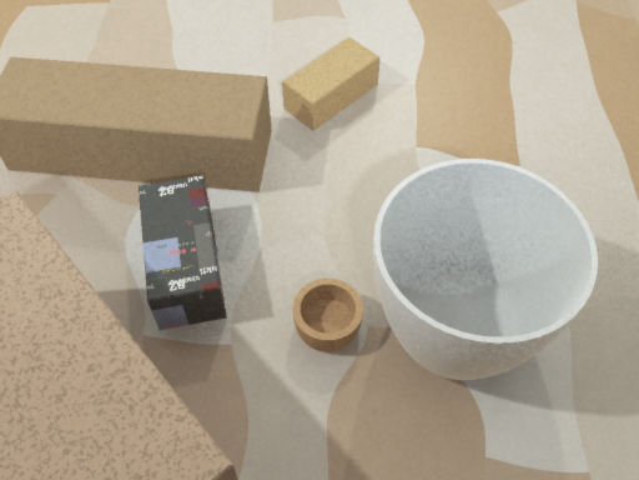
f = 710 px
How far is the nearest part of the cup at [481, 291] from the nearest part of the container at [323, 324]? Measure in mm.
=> 10 millimeters
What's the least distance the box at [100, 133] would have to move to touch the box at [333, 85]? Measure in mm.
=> 17 millimeters
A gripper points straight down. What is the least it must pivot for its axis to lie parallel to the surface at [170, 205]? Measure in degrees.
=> 90°
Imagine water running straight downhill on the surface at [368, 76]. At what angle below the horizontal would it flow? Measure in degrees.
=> 90°
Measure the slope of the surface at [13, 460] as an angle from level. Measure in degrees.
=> 0°
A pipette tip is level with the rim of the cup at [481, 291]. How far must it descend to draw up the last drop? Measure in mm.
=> 66 millimeters
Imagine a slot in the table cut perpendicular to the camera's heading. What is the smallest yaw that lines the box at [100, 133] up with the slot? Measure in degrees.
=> 7°
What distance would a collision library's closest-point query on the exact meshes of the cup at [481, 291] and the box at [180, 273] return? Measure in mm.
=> 71 millimeters
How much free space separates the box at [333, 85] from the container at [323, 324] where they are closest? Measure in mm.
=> 110 millimeters
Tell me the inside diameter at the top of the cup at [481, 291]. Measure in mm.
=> 84 millimeters
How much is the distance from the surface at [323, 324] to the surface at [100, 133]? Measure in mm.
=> 150 millimeters
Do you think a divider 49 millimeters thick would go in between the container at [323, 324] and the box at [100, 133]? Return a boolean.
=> true
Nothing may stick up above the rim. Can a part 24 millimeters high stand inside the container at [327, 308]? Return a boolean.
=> false
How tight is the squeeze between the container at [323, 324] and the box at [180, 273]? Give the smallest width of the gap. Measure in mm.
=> 33 millimeters
